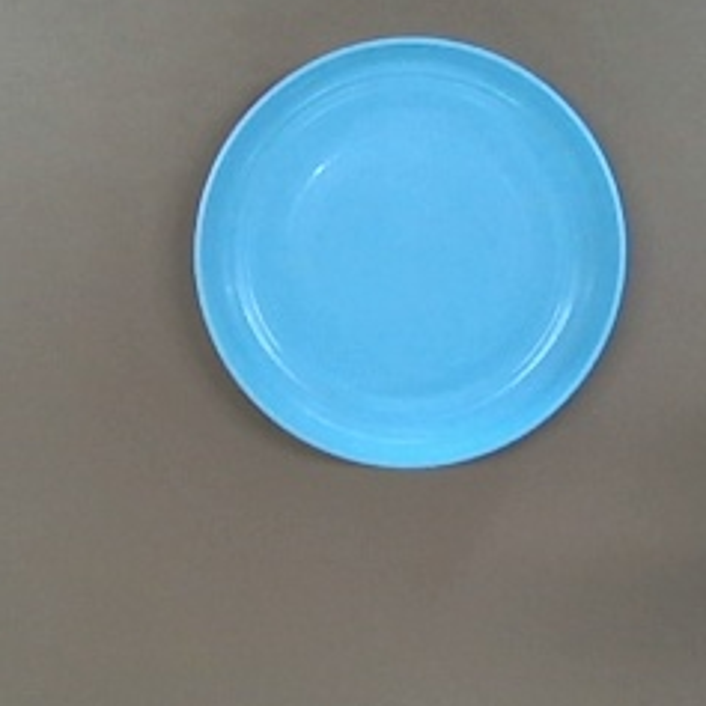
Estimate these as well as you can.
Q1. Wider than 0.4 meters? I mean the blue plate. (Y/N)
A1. N

